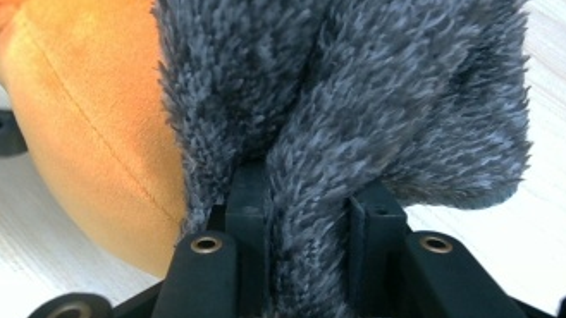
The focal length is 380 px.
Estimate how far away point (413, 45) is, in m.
0.07
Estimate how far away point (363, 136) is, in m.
0.08
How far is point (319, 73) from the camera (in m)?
0.08
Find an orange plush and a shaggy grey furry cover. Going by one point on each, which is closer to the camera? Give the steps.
Orange plush: at (50, 16), depth ≈ 10.4 cm
Shaggy grey furry cover: at (343, 71), depth ≈ 7.8 cm
Compare the depths: 7.8 < 10.4
Closer: shaggy grey furry cover
